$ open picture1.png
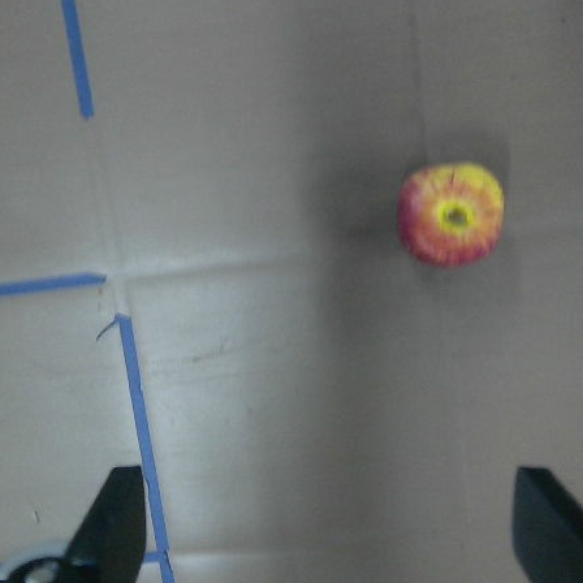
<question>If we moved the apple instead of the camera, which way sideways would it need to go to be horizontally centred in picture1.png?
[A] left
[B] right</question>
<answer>A</answer>
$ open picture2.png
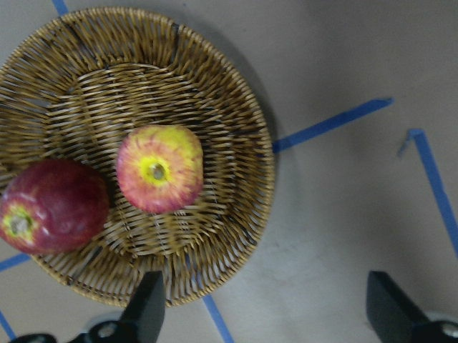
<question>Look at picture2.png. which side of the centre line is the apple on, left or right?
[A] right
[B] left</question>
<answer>B</answer>
